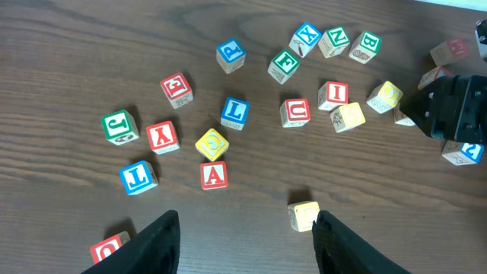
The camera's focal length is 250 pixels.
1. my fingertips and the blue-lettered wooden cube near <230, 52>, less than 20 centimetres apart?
No
